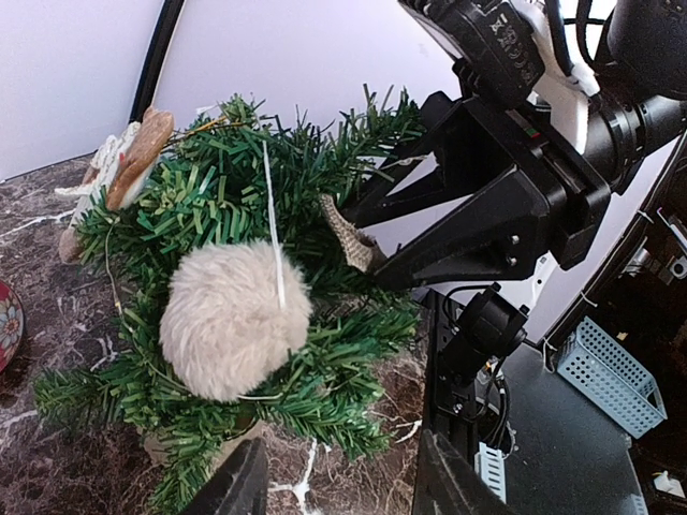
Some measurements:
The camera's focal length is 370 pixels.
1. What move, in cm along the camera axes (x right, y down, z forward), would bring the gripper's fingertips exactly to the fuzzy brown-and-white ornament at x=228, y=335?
[-3.3, -3.2, 1.0]
